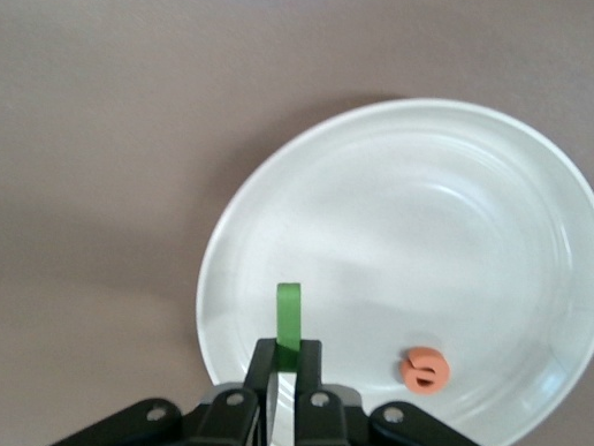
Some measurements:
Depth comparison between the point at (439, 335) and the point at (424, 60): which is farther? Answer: the point at (439, 335)
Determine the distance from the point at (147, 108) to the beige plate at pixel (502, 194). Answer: 0.170 m
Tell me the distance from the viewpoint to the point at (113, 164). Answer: 0.209 m
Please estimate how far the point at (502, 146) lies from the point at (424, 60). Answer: 0.053 m
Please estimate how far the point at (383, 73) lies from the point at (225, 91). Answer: 0.072 m
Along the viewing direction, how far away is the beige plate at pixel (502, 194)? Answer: 0.208 m
